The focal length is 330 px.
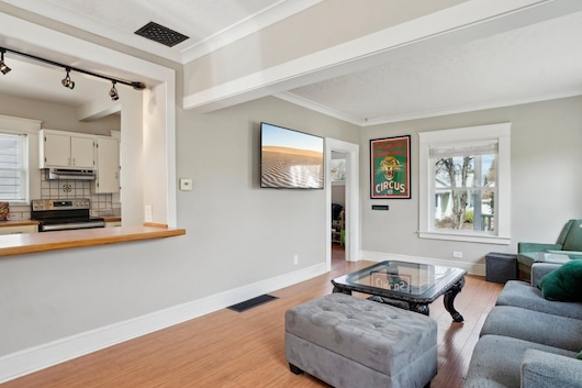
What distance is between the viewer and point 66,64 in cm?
256

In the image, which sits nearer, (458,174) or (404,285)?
(404,285)

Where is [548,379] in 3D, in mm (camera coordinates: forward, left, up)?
(1152, -902, -651)

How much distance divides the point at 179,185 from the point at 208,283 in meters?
1.08

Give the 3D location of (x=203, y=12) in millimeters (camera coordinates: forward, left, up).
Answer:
(2426, 653, 1353)

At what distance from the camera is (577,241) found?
4066mm

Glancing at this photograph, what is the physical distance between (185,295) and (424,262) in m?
3.86

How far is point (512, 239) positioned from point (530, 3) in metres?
4.10

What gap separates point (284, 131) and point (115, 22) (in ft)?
7.14

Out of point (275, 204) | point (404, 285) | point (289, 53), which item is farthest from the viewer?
point (275, 204)

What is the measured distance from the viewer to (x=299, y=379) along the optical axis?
2178 millimetres

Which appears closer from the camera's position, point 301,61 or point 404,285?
point 301,61

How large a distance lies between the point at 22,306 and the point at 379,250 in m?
5.06

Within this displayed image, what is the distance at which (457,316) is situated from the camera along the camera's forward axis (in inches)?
124

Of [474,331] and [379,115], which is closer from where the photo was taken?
[474,331]

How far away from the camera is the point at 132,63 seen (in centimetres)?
278

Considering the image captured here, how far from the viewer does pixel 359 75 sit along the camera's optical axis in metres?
3.69

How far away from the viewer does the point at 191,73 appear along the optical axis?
3.11m

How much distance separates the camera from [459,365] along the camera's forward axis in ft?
7.77

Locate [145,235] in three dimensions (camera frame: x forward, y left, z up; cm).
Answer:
(275, 124, -36)

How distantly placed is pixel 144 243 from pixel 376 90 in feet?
10.8

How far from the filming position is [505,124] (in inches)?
185

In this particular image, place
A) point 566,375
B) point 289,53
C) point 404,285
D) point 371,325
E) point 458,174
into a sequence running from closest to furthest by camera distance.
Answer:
1. point 566,375
2. point 371,325
3. point 289,53
4. point 404,285
5. point 458,174
